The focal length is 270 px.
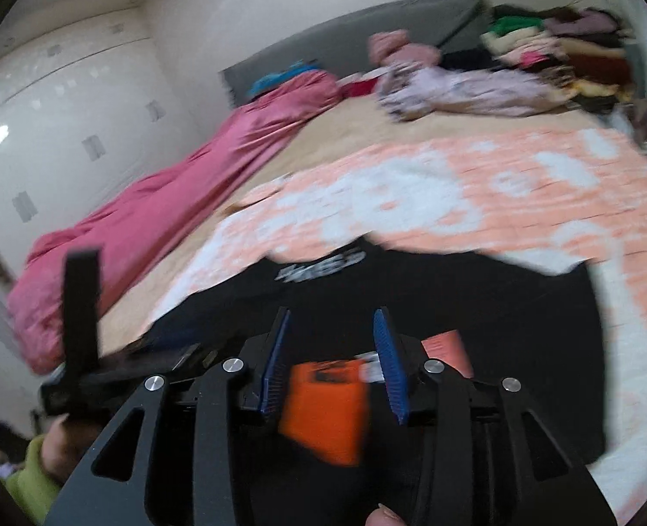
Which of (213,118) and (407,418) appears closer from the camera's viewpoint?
(407,418)

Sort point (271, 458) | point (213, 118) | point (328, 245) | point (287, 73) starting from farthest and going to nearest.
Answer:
point (213, 118)
point (287, 73)
point (328, 245)
point (271, 458)

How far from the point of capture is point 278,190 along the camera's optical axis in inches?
23.09

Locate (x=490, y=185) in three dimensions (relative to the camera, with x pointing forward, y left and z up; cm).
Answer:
(31.6, -23.8, 10.8)

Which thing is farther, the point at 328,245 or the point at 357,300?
the point at 328,245

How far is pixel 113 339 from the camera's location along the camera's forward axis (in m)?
0.414

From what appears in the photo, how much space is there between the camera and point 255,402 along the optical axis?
0.066 m

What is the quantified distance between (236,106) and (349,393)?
7.771 ft

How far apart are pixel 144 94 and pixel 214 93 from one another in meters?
0.750

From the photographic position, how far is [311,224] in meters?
0.418

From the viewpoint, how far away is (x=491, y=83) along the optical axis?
0.663 m

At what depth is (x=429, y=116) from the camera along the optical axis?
0.645m

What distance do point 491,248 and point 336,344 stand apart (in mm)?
187

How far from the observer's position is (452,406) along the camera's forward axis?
56 millimetres

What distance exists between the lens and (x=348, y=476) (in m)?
0.140

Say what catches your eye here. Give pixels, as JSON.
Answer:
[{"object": "orange tag", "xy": [327, 413]}]

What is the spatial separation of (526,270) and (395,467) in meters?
0.200

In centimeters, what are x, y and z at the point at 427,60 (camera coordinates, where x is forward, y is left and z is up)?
(109.4, -58.0, 113.1)
